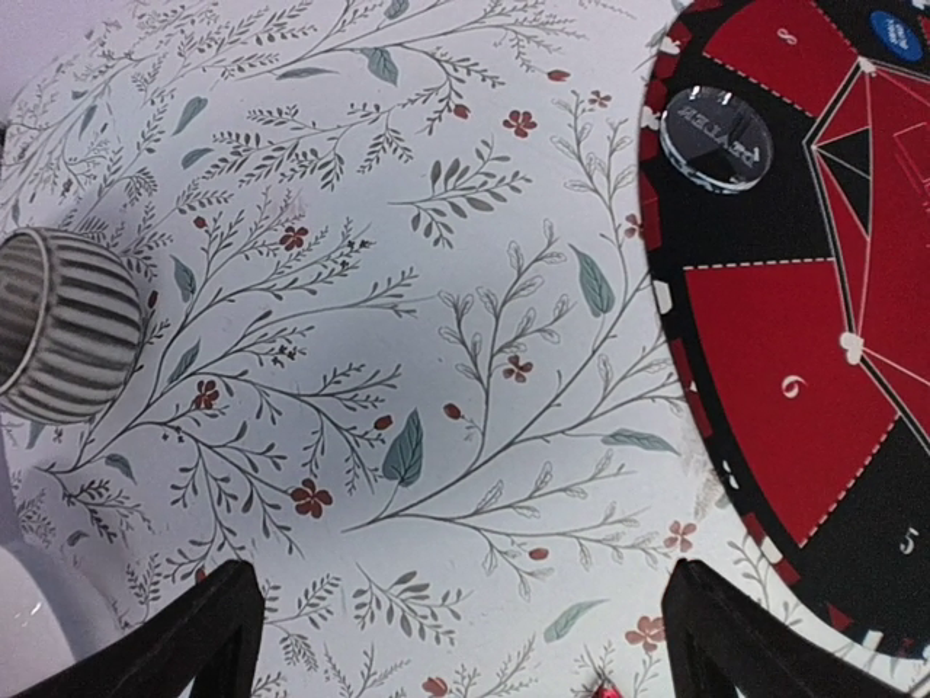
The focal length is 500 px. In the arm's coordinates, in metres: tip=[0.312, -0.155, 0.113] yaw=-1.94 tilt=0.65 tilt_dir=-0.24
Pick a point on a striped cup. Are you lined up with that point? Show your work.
Striped cup: pixel (69, 298)
Where the gripper would land, going straight down: (490, 517)
Offset right in the image ≈ -0.179 m
Offset up in the image ≈ 0.086 m
Image right, in the arm's axes = (cos(yaw), sin(yaw)) = (cos(-1.94), sin(-1.94)) = (-0.361, -0.933)
Image up, in the arm's axes = (-sin(yaw), cos(yaw)) = (0.933, -0.361)
Move = offset right × image right + offset up × image up = -0.179 × (-0.361, -0.933) + 0.086 × (0.933, -0.361) = (0.145, 0.136) m
Goal = tip + move = (0.312, -0.155) + (0.145, 0.136) = (0.457, -0.019) m
Distance to move = √(0.145² + 0.136²) = 0.199 m
Lined up (within 0.02 m)? 0.199 ≥ 0.02, so no
